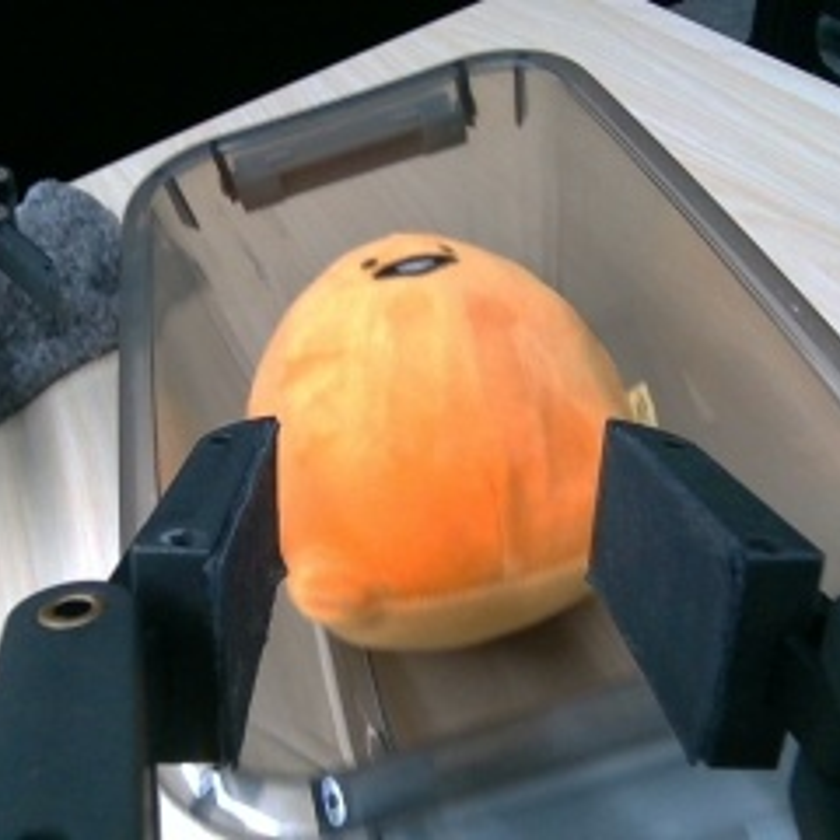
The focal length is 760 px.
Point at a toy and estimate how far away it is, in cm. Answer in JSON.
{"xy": [435, 418], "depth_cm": 20.6}
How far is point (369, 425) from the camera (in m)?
0.209
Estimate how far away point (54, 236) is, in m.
0.436
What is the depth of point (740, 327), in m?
0.186
